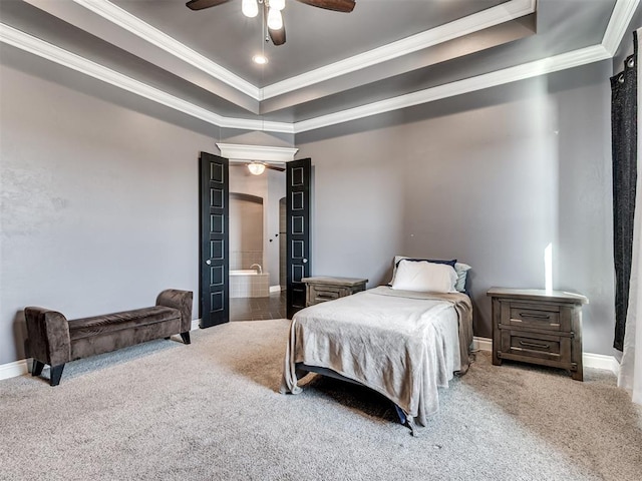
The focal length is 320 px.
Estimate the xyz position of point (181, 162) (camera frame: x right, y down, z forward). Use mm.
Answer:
(-1909, -1061, 4426)

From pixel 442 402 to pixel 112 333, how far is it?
3.03 meters

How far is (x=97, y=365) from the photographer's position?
315 cm

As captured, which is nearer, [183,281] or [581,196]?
[581,196]

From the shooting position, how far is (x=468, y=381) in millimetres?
2744

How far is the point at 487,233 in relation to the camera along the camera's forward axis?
362 cm

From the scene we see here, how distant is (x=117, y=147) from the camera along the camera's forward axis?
3.70m

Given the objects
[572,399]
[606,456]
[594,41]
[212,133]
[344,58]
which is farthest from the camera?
[212,133]

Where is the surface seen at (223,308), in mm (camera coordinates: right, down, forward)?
(-1456, 1008, 4828)

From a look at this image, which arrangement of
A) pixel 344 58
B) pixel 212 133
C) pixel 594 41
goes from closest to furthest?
pixel 594 41 < pixel 344 58 < pixel 212 133

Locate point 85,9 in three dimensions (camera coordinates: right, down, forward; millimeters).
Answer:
(-2031, -1996, 2801)

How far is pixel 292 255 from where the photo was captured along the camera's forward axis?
16.8 ft

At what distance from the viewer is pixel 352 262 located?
4699 millimetres

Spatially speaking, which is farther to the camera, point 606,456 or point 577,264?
point 577,264

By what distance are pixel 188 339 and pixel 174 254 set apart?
3.81 feet

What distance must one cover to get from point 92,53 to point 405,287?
3.99 m

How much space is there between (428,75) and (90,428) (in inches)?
169

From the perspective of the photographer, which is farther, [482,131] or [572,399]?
[482,131]

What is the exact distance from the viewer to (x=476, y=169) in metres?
3.70

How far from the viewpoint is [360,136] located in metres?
4.63

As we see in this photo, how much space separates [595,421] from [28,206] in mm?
4785

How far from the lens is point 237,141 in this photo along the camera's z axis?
5.09 metres

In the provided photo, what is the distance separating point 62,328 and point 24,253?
2.69 feet
